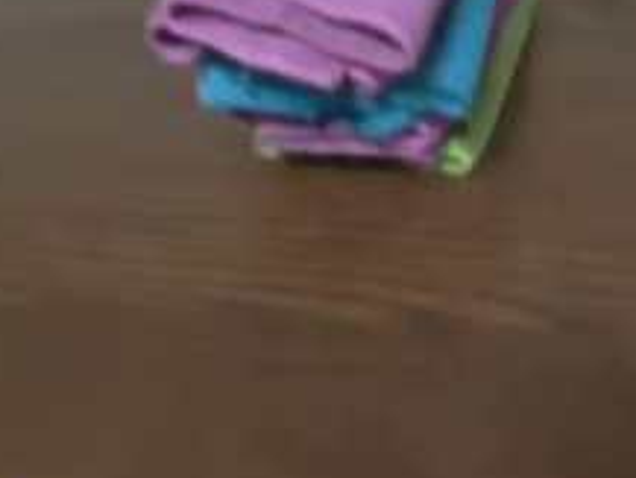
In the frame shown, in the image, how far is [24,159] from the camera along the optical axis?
1.675 ft

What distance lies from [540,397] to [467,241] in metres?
0.09

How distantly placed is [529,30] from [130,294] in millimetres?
259

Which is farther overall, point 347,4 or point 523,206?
point 523,206

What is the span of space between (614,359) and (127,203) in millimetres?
241

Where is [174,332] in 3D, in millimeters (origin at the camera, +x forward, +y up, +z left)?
(397, -37, 57)

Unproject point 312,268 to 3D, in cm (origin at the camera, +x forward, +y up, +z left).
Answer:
(40.9, -1.2, 0.1)

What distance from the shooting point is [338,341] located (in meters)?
0.38

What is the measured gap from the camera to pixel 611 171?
417mm

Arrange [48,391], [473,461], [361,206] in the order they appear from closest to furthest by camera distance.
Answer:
1. [473,461]
2. [48,391]
3. [361,206]

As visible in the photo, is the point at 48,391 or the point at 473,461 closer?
the point at 473,461

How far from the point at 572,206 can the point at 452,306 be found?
2.99 inches

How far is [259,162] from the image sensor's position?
47.2cm

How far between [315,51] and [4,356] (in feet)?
0.58

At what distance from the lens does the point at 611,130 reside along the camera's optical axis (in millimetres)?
438

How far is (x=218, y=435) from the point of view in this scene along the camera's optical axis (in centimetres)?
35.4

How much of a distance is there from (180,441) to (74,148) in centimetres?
21.3

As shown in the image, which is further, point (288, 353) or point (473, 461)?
point (288, 353)

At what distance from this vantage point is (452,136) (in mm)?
425

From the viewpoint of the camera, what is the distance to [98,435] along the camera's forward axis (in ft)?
1.20

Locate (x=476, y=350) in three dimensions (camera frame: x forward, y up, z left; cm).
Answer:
(35.7, -4.1, -6.0)

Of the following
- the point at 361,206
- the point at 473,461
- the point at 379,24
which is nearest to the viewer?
the point at 473,461

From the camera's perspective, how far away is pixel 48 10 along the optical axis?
64.0cm
